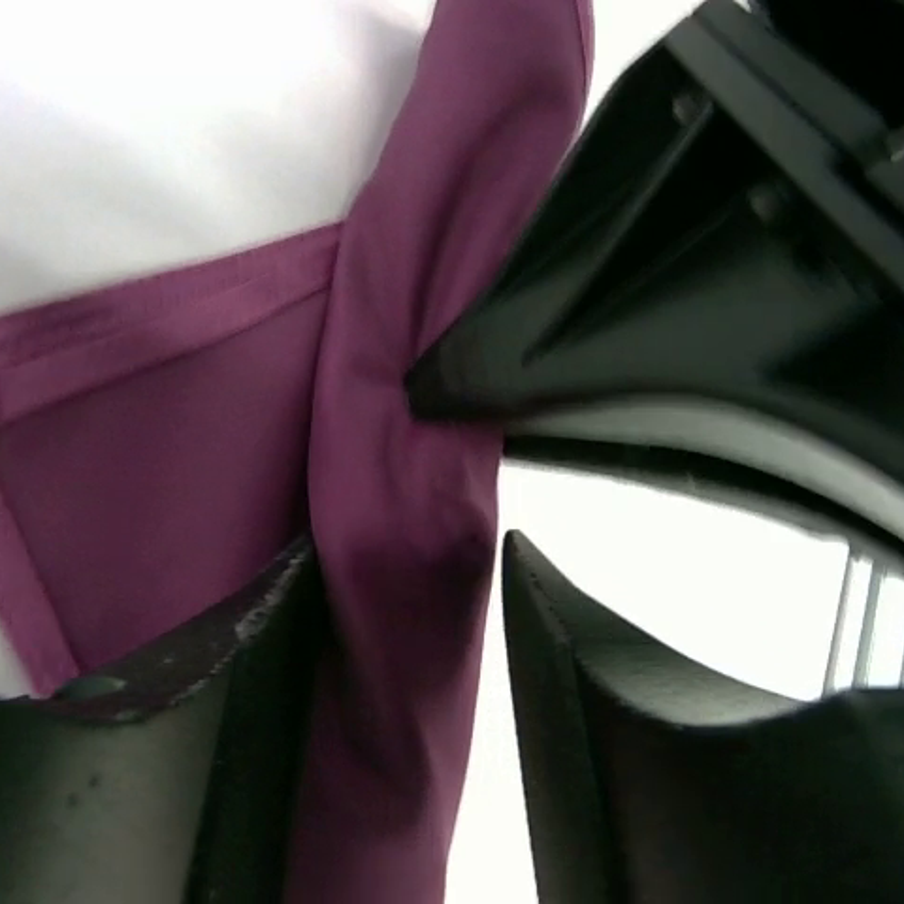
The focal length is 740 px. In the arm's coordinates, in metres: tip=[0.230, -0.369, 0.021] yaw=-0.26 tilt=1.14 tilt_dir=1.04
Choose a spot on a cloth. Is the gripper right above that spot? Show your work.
Cloth: at (140, 432)
Going straight down, the gripper lands at: (403, 547)
Error right in the image ≈ -0.050 m
Error up in the image ≈ 0.021 m
Image right, in the arm's axes = (cos(yaw), sin(yaw)) = (cos(-0.26), sin(-0.26)) = (0.966, -0.257)
Image up, in the arm's axes = (-sin(yaw), cos(yaw)) = (0.257, 0.966)
Move = error right × image right + error up × image up = -0.050 × (0.966, -0.257) + 0.021 × (0.257, 0.966) = (-0.043, 0.033) m
New position = tip + move = (0.230, -0.369) + (-0.043, 0.033) = (0.187, -0.336) m
Distance to move = √((-0.043)² + 0.033²) = 0.054 m
Lined up (within 0.02 m)? 0.054 ≥ 0.02, so no
